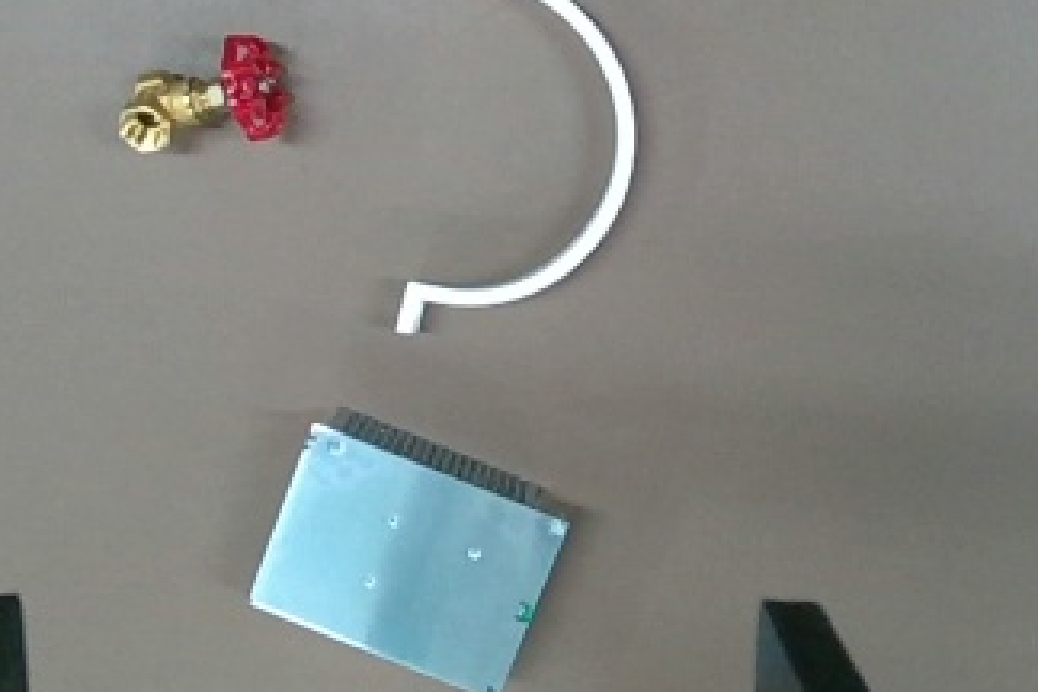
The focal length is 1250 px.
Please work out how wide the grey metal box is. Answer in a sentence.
It measures about 12.8 centimetres.
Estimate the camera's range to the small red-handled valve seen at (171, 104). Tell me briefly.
About 58.4 centimetres.
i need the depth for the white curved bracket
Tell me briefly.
About 59.1 centimetres from the camera.
